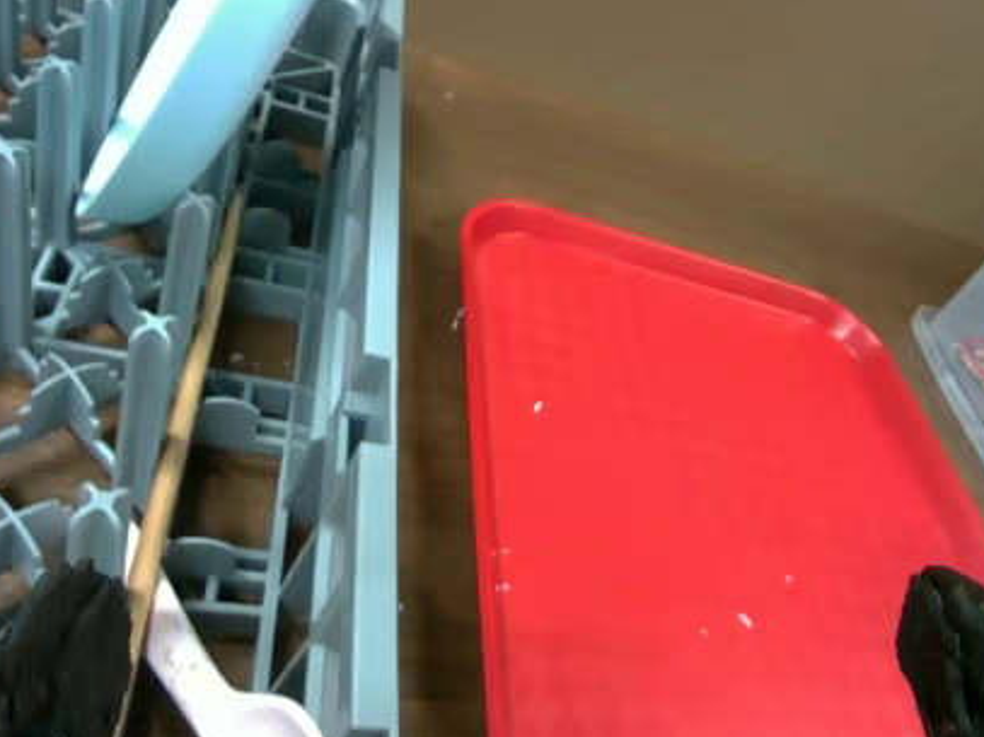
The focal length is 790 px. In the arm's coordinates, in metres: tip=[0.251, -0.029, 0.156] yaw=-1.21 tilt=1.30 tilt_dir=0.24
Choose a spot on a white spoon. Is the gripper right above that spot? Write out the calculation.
White spoon: pixel (235, 709)
Where the gripper would land: below the picture
Error right in the picture ≈ -0.022 m
Error up in the picture ≈ 0.021 m
Picture right, in the arm's axes = (cos(yaw), sin(yaw)) = (cos(-1.21), sin(-1.21)) = (0.353, -0.936)
Picture up, in the arm's axes = (-sin(yaw), cos(yaw)) = (0.936, 0.353)
Move = error right × picture right + error up × picture up = -0.022 × (0.353, -0.936) + 0.021 × (0.936, 0.353) = (0.012, 0.028) m
Goal = tip + move = (0.251, -0.029) + (0.012, 0.028) = (0.263, -0.001) m
Length of the move = √(0.012² + 0.028²) = 0.030 m
Lined up (within 0.02 m)? 0.030 ≥ 0.02, so no
